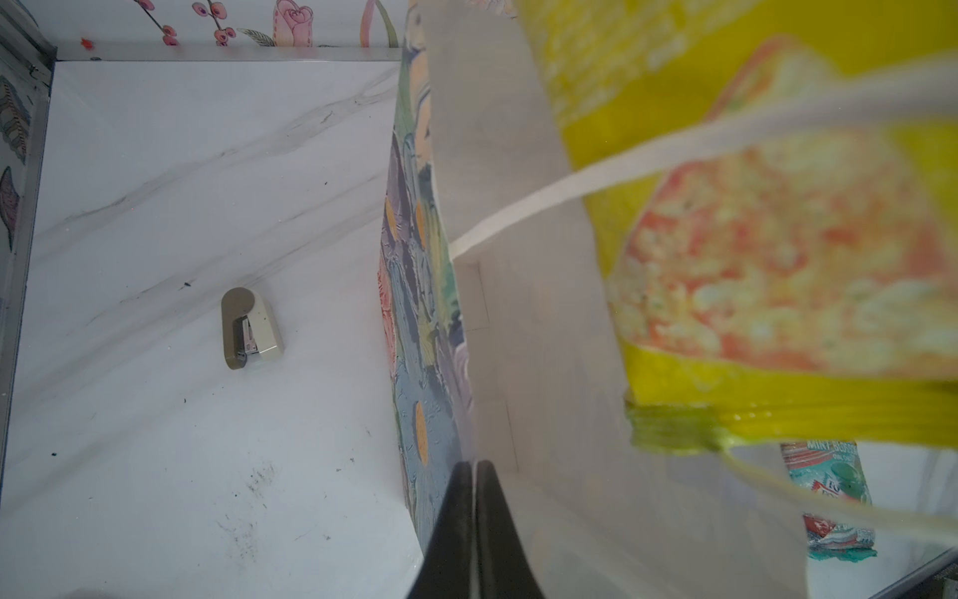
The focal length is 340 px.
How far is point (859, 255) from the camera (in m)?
0.045
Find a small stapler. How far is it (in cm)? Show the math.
Position in the image: (251, 333)
Endpoints: (234, 288), (254, 353)
Size in pixels = sqrt((254 - 234)**2 + (353 - 288)**2) = 68 px
Real size ~ 5.9 cm
Distance = focal length * real size / size in pixels = 340 * 5.9 / 68 = 29.5 cm
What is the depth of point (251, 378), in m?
0.308
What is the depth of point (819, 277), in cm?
4.8
